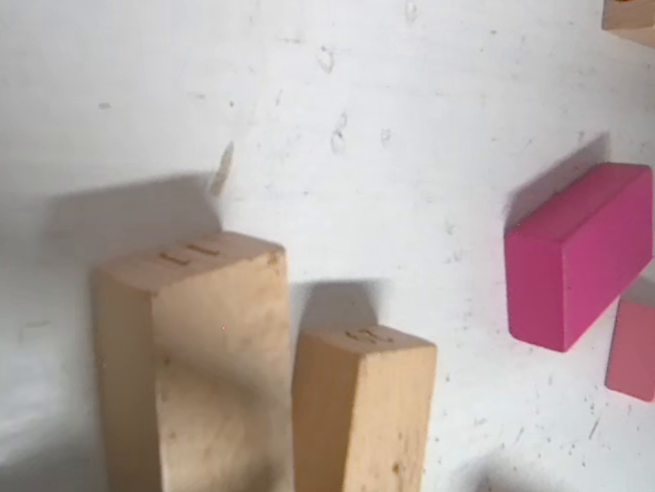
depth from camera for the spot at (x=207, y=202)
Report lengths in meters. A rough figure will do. 0.10
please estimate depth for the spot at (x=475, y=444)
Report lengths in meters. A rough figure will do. 0.19
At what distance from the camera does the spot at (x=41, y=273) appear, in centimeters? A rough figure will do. 9
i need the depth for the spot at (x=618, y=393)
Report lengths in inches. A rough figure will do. 10
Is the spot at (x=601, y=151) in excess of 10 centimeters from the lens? yes
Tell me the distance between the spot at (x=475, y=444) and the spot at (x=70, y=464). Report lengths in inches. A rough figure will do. 5
